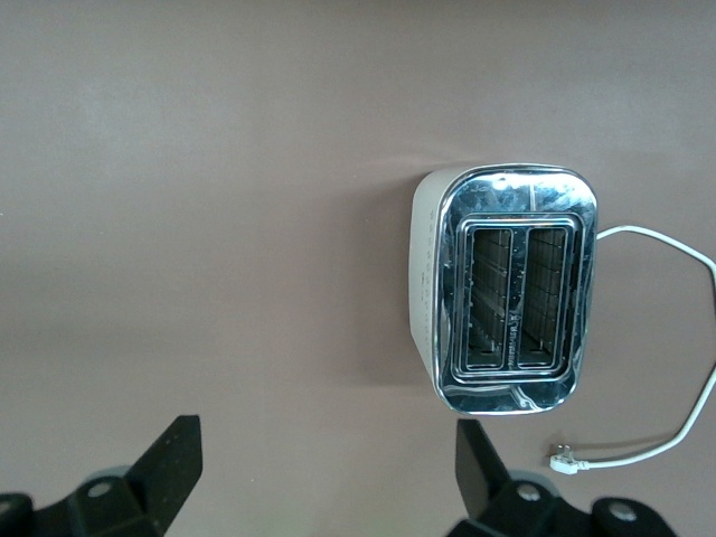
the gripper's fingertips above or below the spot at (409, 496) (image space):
above
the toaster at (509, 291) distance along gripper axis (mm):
251
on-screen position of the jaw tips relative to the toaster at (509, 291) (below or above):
below
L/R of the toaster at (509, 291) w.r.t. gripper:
right
